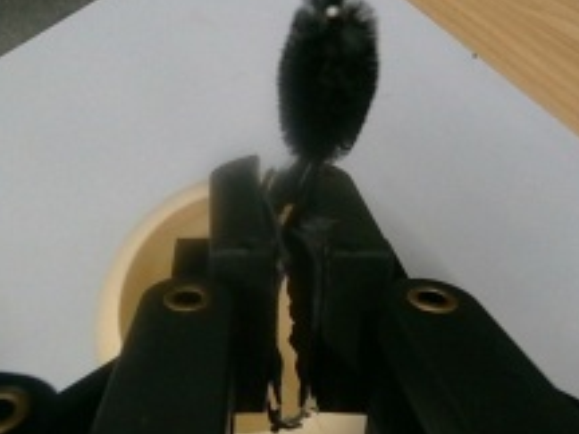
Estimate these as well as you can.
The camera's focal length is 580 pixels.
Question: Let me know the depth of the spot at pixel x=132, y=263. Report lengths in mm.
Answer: 194 millimetres.

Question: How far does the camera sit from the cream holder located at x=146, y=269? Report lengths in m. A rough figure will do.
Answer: 0.20 metres.

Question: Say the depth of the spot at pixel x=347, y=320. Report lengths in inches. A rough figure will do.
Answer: 3 inches.

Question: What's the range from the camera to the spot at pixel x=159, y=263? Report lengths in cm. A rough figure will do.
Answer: 21 centimetres.

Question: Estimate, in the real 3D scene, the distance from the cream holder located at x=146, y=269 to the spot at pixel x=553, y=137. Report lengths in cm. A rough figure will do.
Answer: 22 centimetres.

